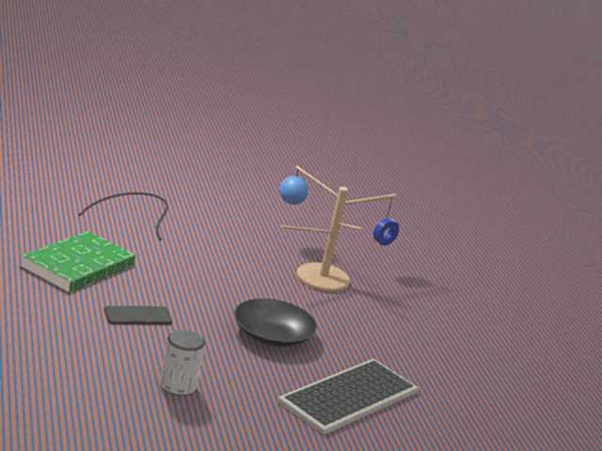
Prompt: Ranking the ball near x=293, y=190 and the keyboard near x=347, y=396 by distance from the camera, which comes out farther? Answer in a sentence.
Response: The ball, it's more distant.

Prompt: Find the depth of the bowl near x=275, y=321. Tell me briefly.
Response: About 273 centimetres from the camera.

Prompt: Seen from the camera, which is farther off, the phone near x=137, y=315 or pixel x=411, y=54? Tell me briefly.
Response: Pixel x=411, y=54.

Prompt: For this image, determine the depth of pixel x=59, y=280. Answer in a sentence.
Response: I'd estimate 268 centimetres.

